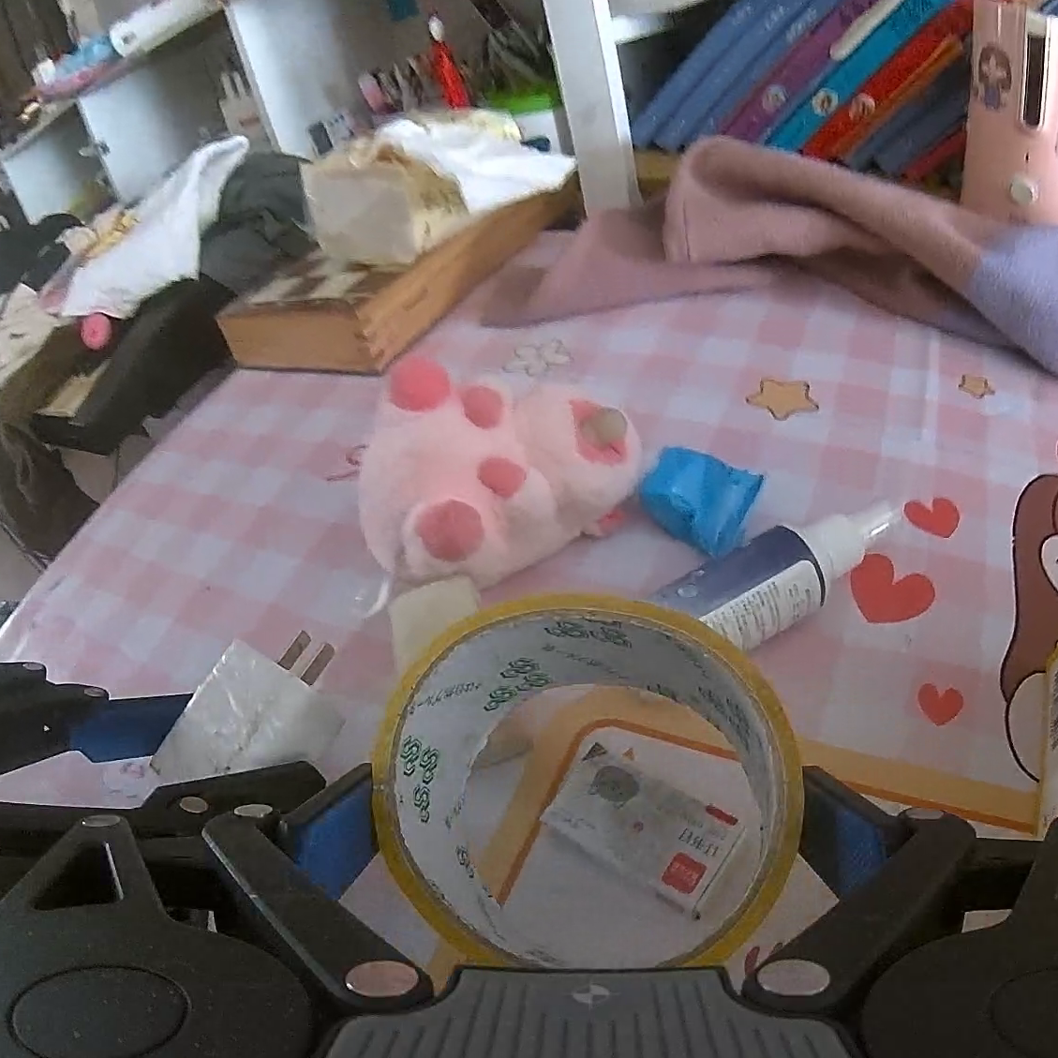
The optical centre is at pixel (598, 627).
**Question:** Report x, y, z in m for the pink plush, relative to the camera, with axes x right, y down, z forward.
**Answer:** (-0.036, -0.043, 0.234)

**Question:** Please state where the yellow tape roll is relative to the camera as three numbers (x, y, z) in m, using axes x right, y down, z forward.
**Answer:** (-0.017, 0.010, 0.149)

